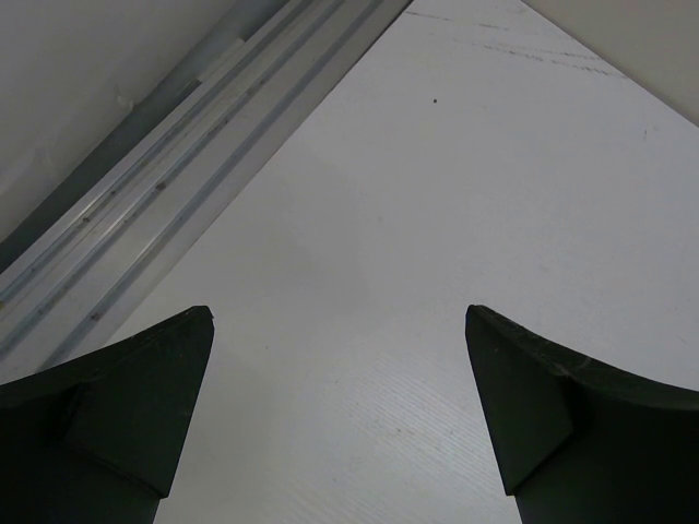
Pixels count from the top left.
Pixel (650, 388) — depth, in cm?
about 7.5 cm
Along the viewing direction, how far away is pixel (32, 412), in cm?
about 6.8 cm
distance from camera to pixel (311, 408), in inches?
about 11.5 in
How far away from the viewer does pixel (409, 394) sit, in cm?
about 31.3 cm
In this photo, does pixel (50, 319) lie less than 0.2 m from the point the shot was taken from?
no
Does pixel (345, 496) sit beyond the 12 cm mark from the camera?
yes
